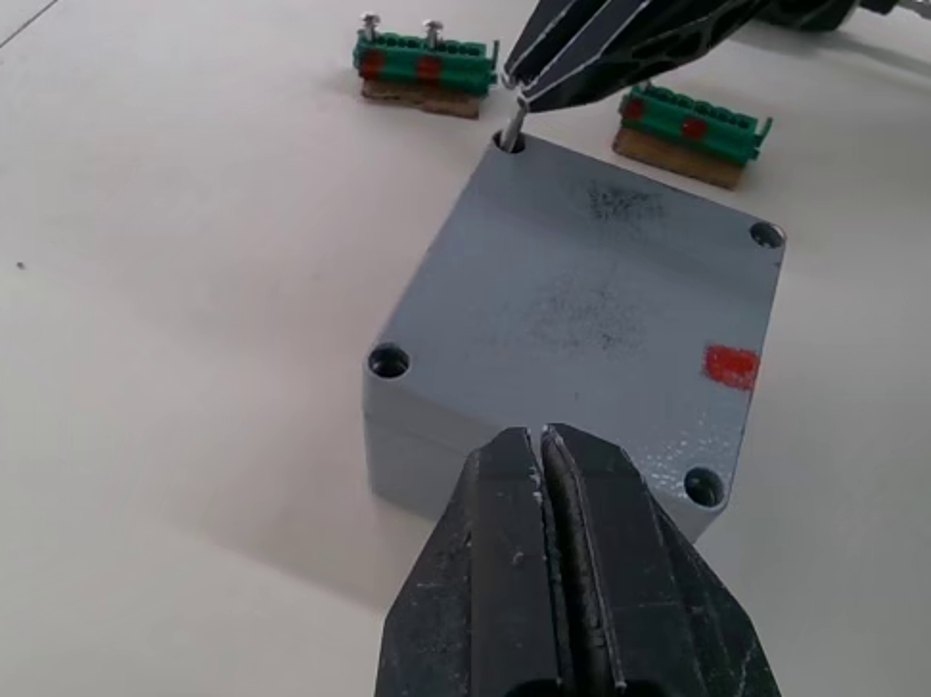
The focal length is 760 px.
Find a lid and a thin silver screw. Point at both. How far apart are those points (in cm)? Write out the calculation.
Lid: pixel (590, 307), depth ≈ 14.9 cm
Thin silver screw: pixel (514, 129), depth ≈ 16.5 cm
Gap in the image plane ≈ 4.3 cm
Depth gap = 16.5 - 14.9 = 1.6 cm
Distance = sqrt(gap in the image plane^2 + depth gap^2) = sqrt(4.3^2 + 1.6^2) = 4.6 cm
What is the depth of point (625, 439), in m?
0.134
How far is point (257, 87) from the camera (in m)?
0.250
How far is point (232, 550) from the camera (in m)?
0.169
